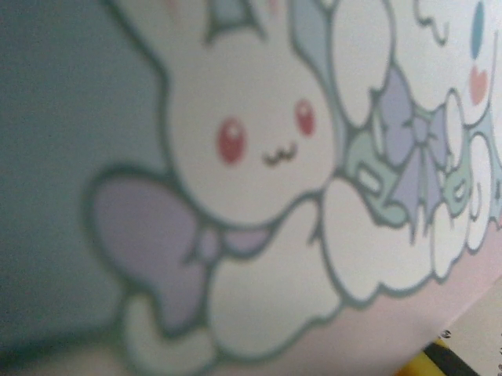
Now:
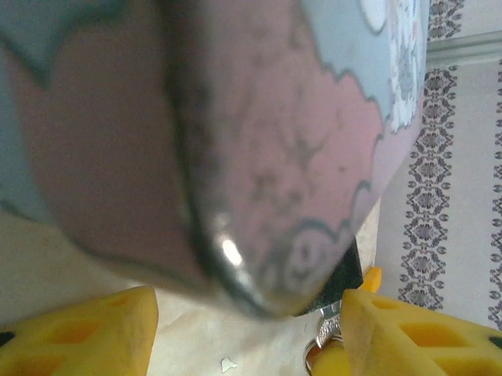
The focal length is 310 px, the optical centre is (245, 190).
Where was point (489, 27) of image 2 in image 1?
out of view
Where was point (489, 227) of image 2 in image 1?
out of view
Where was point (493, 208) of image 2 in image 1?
out of view
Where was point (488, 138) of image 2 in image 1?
out of view
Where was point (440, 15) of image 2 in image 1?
out of view
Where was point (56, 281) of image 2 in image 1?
out of view
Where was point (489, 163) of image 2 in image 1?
out of view
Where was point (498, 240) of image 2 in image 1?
out of view
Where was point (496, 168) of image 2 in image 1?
out of view
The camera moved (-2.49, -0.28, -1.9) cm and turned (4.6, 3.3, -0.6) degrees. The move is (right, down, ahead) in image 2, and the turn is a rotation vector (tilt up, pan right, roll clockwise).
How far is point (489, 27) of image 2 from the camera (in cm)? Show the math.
Match in image 1: out of view, so can't triangulate
Depth ≈ 54.8 cm
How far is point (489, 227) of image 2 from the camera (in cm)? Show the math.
Match in image 1: out of view, so can't triangulate
Depth ≈ 52.0 cm
